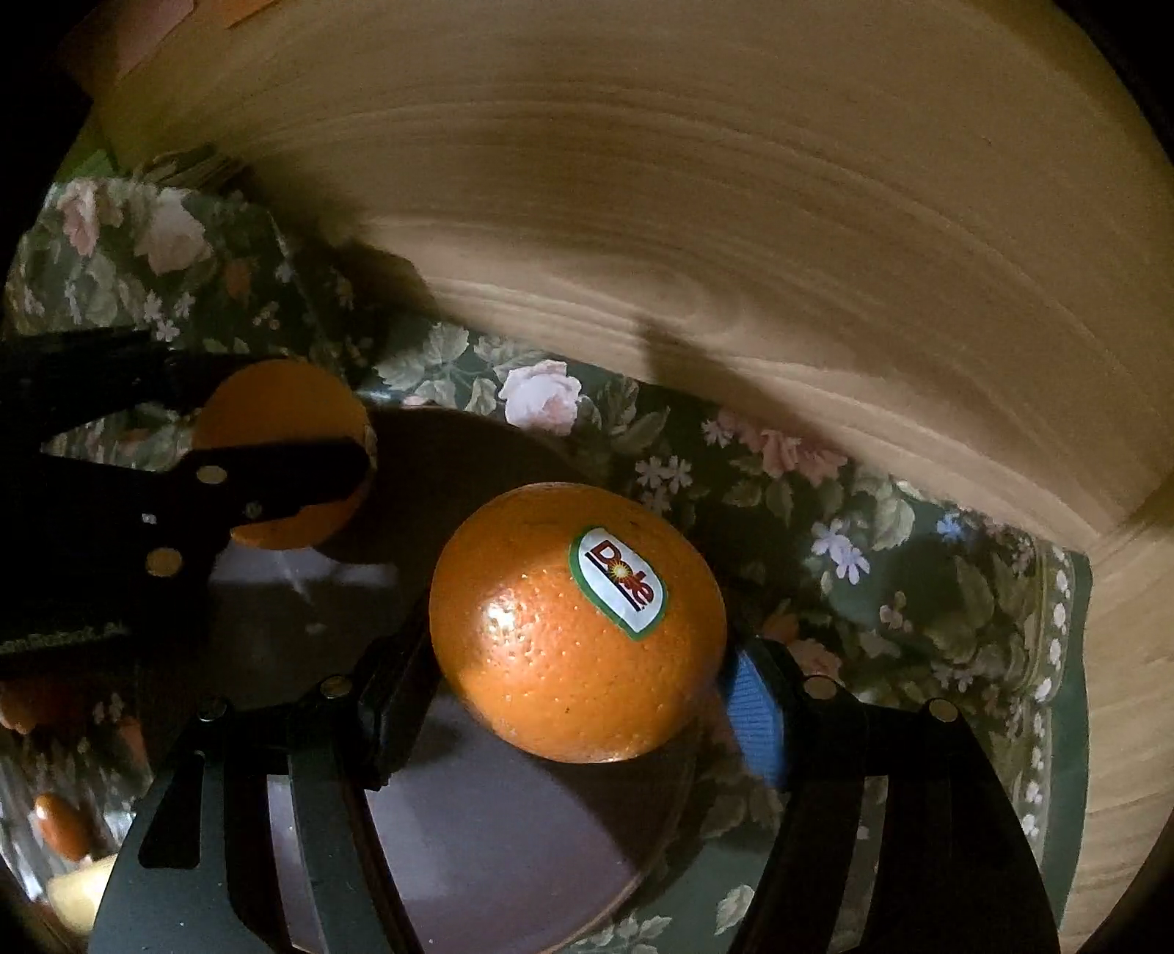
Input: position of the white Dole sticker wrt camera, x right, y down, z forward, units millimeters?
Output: [6, 15, 77]
